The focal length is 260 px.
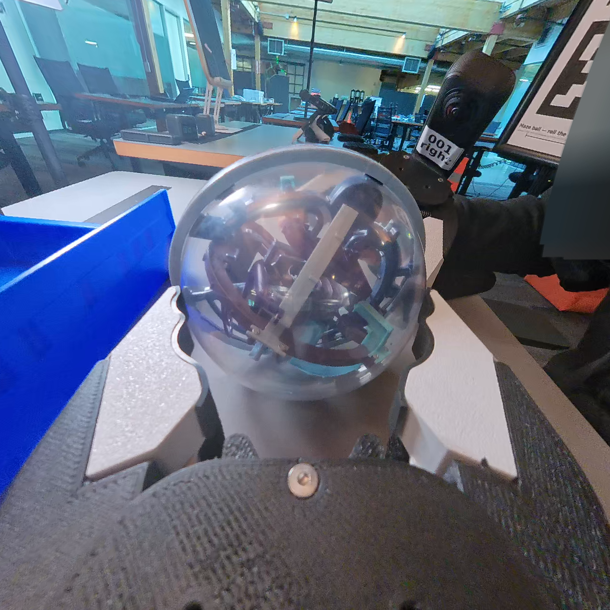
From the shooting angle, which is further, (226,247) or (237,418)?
(237,418)

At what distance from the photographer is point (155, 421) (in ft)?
0.21

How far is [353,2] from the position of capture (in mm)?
4819

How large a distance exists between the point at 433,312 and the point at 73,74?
4.76 m

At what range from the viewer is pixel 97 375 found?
0.250ft

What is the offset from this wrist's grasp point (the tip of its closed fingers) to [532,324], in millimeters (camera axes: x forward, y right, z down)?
(276, 381, 48)

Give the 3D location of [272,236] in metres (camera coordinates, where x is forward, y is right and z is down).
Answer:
(0.113, -0.014, -0.030)

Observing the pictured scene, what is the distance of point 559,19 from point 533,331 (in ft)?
27.01

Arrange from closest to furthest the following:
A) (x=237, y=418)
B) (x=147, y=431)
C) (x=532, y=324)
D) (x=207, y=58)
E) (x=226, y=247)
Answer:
1. (x=147, y=431)
2. (x=226, y=247)
3. (x=237, y=418)
4. (x=532, y=324)
5. (x=207, y=58)

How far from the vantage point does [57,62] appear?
2.80 meters

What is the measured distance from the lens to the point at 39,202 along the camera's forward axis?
46.2cm

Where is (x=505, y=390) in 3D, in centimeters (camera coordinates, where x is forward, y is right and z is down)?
(7.3, 5.7, 2.4)

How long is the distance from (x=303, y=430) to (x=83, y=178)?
3999 mm

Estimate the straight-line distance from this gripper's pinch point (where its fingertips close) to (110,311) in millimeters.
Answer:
173

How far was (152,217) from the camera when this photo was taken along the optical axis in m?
0.26

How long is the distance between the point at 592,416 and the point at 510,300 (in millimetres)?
1949

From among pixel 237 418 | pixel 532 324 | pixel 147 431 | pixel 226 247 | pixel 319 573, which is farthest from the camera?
pixel 532 324

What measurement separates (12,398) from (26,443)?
0.04 metres

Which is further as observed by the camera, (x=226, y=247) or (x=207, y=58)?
(x=207, y=58)

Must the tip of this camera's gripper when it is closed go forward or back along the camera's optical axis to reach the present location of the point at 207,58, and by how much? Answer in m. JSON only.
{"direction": "forward", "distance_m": 0.706}

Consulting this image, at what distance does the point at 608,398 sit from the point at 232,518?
1.053ft

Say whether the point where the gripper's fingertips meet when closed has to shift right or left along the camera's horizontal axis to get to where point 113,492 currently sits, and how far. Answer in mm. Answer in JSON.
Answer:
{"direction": "left", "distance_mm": 39}

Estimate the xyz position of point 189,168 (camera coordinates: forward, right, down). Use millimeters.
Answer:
(692, -312, -369)

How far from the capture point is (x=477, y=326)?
30.4cm

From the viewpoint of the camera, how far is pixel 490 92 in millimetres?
171

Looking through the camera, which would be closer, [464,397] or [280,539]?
[280,539]

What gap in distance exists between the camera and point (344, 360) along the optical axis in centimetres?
12.9
